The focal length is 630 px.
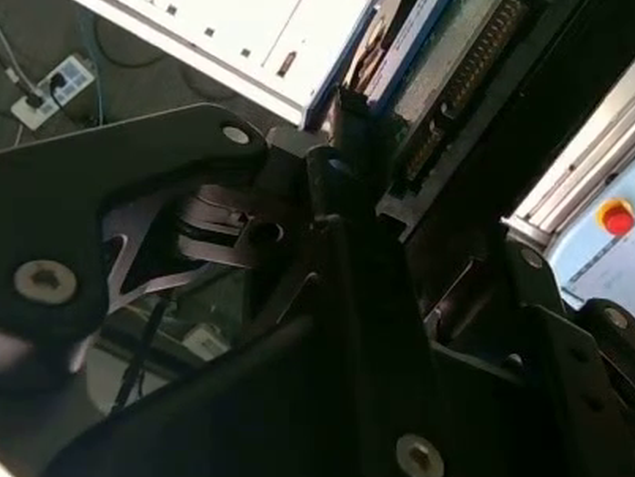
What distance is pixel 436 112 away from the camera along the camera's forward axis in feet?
0.39

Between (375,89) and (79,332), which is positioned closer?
(79,332)

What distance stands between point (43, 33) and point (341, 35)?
3.743ft

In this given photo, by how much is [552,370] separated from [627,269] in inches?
26.60

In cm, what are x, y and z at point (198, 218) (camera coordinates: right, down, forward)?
(-2.0, -0.3, 10.7)

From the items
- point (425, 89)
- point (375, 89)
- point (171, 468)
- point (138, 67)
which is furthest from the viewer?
point (138, 67)

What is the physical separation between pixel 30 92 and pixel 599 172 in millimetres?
1368

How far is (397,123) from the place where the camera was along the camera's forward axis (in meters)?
0.14

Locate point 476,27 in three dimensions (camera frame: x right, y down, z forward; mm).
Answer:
(30, -40, 114)

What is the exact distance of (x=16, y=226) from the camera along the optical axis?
7.6 centimetres

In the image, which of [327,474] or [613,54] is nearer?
[327,474]

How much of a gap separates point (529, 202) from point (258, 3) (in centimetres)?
36.2

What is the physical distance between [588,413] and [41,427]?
0.221 feet

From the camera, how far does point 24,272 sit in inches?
2.81

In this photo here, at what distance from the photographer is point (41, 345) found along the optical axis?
0.217ft

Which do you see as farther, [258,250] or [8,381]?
[258,250]

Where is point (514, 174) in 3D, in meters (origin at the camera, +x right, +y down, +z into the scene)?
(0.038, -0.012, 0.117)

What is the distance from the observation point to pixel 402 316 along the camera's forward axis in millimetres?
85

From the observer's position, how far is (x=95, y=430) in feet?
0.21

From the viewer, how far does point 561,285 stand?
0.70 meters

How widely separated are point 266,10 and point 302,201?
52.3 centimetres

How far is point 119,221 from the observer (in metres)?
0.09

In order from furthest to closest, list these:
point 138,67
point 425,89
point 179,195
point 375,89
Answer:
point 138,67, point 375,89, point 425,89, point 179,195
